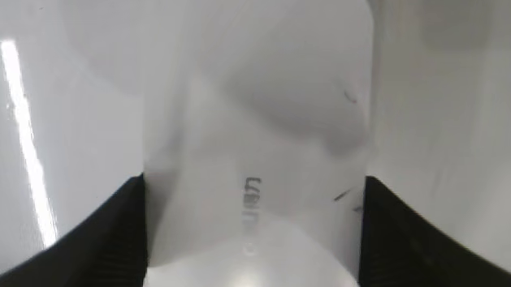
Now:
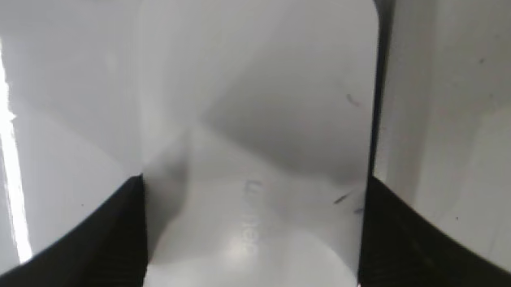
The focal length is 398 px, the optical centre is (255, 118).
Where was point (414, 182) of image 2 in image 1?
[373, 106]
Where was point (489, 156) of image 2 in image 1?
[420, 86]
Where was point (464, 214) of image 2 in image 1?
[408, 126]
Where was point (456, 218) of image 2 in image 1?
[403, 130]
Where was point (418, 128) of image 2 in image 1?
[372, 70]
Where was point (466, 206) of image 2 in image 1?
[409, 121]
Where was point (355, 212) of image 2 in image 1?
moved
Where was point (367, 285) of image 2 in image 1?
on the gripper
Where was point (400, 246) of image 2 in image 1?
on the gripper
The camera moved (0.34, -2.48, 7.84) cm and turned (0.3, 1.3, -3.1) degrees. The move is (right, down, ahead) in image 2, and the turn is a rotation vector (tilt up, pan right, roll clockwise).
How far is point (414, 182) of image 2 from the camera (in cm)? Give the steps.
In image 1: (373, 106)
Lens distortion: small
Without the rotation = (373, 106) rotated by (-0.3, -1.3, 3.1) degrees = (364, 114)
Shift in y = 114 − 182 = -68 px
Pixels from centre = 114 − 118 = -4 px
Depth = (focal length × move down − pixels from centre × move ahead) / shift = (398 × (-2.48) − (-4) × 7.84) / (-68) = (-987.04 − (-31.36)) / (-68) = -955.68 / (-68) = 14.1 cm
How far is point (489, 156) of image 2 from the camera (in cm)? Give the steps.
In image 1: (420, 86)
Lens distortion: small
Without the rotation = (420, 86) rotated by (-0.3, -1.3, 3.1) degrees = (411, 97)
Shift in x = 411 − 489 = -78 px
Pixels from centre = 411 − 255 = 156 px
Depth = (focal length × move right − pixels from centre × move ahead) / shift = (398 × 0.34 − 156 × 7.84) / (-78) = (135.32 − 1223.04) / (-78) = -1087.72 / (-78) = 13.9 cm
